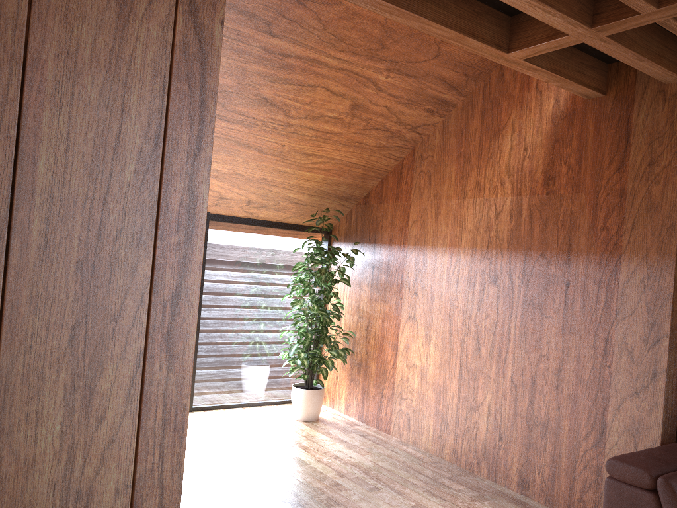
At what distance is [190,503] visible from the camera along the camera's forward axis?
2930mm

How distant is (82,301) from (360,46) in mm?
2585

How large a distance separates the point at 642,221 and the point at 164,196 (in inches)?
98.6

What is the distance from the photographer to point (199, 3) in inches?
54.9

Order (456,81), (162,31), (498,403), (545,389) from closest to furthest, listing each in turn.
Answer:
(162,31), (545,389), (498,403), (456,81)

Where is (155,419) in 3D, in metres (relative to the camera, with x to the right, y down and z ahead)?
(-0.45, 0.38, 1.38)

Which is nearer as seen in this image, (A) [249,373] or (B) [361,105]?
(B) [361,105]

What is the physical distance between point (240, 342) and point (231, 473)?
5.11 ft

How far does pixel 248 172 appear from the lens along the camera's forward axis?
423cm

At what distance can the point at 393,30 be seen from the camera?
132 inches

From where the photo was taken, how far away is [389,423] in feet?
14.5

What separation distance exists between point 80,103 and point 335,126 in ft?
9.31

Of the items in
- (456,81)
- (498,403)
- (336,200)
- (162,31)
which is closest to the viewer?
(162,31)

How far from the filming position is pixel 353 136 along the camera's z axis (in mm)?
4140

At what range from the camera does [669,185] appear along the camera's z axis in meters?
2.88

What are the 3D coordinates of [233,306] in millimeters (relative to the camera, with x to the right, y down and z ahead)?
(-930, 400, 4765)

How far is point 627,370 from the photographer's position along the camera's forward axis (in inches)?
117

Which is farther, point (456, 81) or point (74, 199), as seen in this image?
point (456, 81)

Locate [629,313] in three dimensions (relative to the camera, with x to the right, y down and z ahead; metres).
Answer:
(1.43, 0.29, 2.99)

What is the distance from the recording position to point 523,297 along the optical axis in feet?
11.6

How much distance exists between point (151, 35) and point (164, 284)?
570 millimetres

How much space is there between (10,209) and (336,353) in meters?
3.04

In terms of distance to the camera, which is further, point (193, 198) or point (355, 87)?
point (355, 87)
